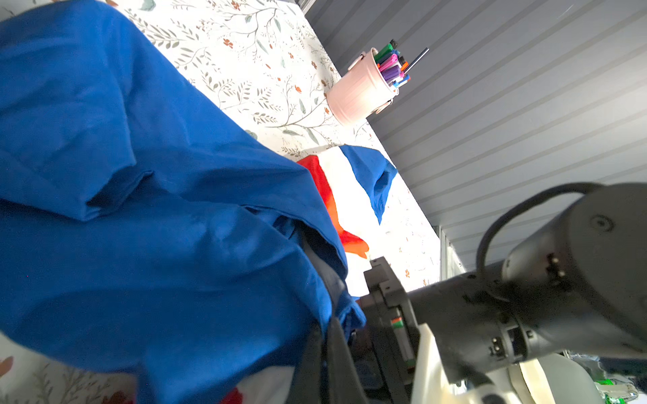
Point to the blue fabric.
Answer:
[345, 311]

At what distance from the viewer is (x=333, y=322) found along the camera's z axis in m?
0.089

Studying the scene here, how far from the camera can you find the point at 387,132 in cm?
66.2

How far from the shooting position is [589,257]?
8.7cm

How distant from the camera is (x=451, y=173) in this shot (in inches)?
25.34

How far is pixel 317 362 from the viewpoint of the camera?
0.070 m

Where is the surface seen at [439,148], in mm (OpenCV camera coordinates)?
(322, -136, 626)

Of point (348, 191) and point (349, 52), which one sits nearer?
point (348, 191)

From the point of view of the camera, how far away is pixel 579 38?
43.2 centimetres

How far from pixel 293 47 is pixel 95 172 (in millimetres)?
426

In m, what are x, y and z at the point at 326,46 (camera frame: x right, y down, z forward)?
(0.007, -0.395, 0.618)

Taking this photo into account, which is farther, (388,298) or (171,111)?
(171,111)

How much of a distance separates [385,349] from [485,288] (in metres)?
0.070

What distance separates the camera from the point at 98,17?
0.139m

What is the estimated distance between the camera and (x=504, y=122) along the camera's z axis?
1.772ft

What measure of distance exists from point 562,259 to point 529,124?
1.989ft

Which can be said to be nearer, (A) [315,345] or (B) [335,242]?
(A) [315,345]

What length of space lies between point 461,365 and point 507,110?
1.973 feet
